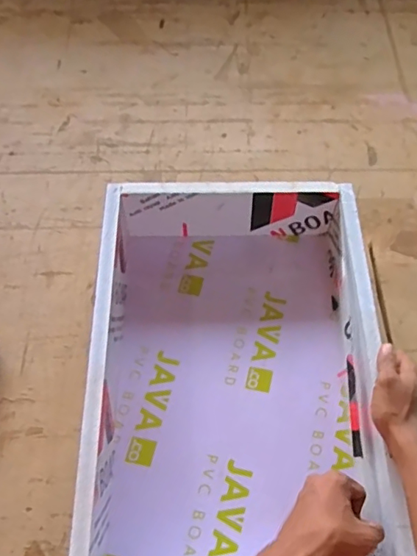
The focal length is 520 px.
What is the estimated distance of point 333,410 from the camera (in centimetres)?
63.5

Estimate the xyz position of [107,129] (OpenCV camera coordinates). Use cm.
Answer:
(-16.7, -24.4, 90.9)

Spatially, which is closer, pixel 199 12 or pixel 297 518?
pixel 297 518

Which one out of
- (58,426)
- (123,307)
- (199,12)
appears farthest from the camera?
(199,12)

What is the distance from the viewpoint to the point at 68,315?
0.726 metres

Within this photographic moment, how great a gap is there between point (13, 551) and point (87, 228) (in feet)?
1.451

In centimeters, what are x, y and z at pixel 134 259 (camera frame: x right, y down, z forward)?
(-10.5, -2.4, 76.1)

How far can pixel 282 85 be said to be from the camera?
3.208 ft

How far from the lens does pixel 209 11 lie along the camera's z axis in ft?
3.551

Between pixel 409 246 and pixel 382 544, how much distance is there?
0.447 m

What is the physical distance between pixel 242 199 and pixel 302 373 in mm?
249

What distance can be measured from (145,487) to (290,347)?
254 millimetres

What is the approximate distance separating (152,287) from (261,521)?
342 mm

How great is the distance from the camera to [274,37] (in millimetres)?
1052

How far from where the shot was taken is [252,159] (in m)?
0.878

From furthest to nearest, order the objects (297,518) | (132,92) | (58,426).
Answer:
1. (132,92)
2. (58,426)
3. (297,518)

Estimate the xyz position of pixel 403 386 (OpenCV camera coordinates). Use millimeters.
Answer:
(195, 109, 511)

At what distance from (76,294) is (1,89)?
44.0cm

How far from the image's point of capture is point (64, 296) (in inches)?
29.32

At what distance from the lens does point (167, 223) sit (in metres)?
0.763

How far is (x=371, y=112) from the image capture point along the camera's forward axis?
3.079ft

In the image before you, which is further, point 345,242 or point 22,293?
point 22,293

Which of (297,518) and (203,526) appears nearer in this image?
(297,518)
